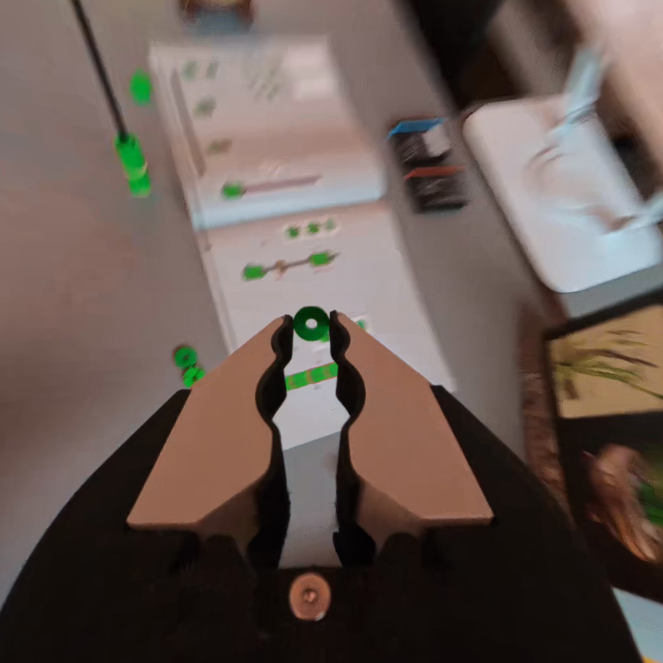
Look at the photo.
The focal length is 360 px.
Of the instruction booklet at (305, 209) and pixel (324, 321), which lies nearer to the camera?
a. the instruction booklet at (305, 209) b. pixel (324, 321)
b
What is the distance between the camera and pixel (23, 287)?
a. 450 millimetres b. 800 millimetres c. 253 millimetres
c
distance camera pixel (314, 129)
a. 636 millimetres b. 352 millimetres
b
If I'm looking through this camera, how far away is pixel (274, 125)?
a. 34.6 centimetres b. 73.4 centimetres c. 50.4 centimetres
a
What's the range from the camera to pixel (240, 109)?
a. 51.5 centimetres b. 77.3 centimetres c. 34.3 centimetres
c
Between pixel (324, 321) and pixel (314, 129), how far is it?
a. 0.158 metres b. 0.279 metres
b
